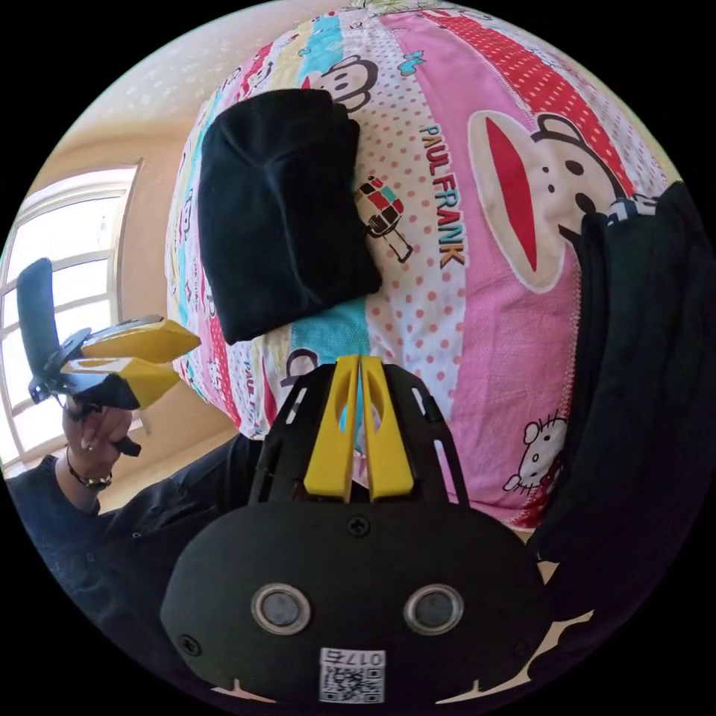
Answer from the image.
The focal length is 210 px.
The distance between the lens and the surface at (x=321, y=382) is 0.10 m.
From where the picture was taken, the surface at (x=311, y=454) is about 0.07 m away.
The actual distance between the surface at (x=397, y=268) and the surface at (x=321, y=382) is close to 0.13 m.
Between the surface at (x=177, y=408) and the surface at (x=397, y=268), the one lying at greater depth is the surface at (x=177, y=408).
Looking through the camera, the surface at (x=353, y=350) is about 0.22 m away.
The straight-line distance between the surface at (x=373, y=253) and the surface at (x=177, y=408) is 1.69 m.
